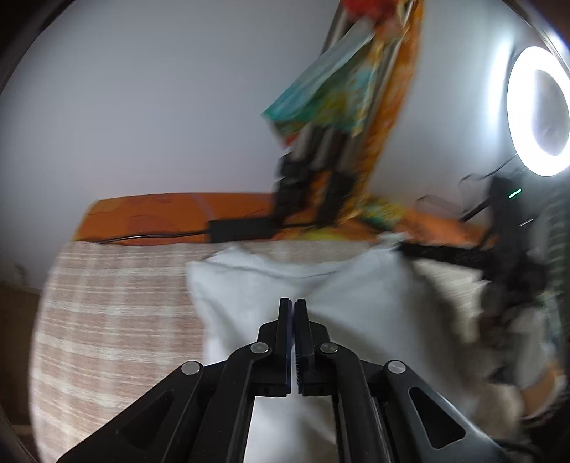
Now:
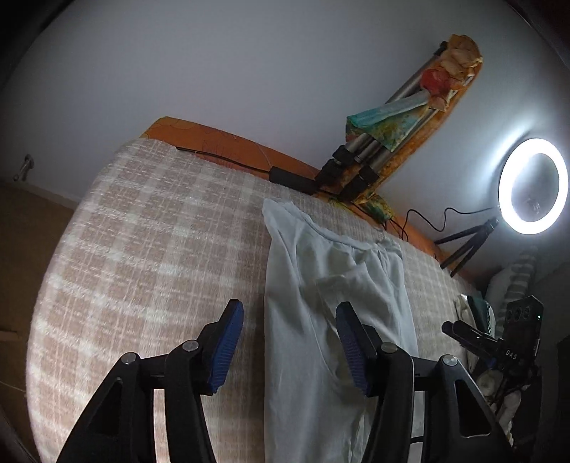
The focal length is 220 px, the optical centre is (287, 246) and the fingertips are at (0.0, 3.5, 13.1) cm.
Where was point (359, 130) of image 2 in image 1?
[294, 124]
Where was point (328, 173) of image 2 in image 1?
[286, 202]
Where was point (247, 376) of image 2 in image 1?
out of view
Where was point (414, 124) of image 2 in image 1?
[371, 79]
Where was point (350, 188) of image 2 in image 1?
[328, 206]
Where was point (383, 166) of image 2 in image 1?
[358, 160]
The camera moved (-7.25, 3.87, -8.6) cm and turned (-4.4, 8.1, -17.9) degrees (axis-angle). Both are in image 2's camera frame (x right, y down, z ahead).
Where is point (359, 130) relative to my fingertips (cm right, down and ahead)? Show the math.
In image 1: (294, 124)
Lens distortion: too large to triangulate
Depth by eye ≈ 23.1 cm
Right of the camera ≈ 8.8 cm
Down from the camera ≈ -14.2 cm
From the fingertips = (right, down, depth) - fingertips = (8.8, -14.2, 23.1) - (0.0, 3.5, 13.1) = (8.8, -17.7, 10.0) cm
Between the fingers? no
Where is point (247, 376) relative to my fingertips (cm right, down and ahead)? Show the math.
In image 1: out of view, so can't triangulate
Depth by eye ≈ 14.3 cm
Right of the camera ≈ -3.1 cm
Down from the camera ≈ 9.8 cm
From the fingertips = (right, down, depth) - fingertips = (-3.1, 9.8, 14.3) - (0.0, 3.5, 13.1) = (-3.1, 6.3, 1.2) cm
Between the fingers? no
